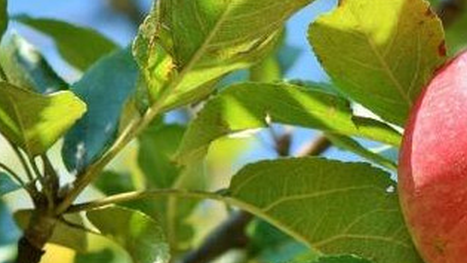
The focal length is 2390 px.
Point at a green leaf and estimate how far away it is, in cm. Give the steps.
Pixel: (275, 109)
Edge pixels: (194, 118), (393, 130)
Apparent span = sqrt((393 - 194)^2 + (130 - 118)^2) = 199 px
Physical span ≈ 5.2 cm
Depth = focal length * physical span / apparent span = 2390 * 5.2 / 199 = 62.5 cm
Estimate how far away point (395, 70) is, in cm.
61.5
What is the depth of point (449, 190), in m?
0.57
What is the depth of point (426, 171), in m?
0.57
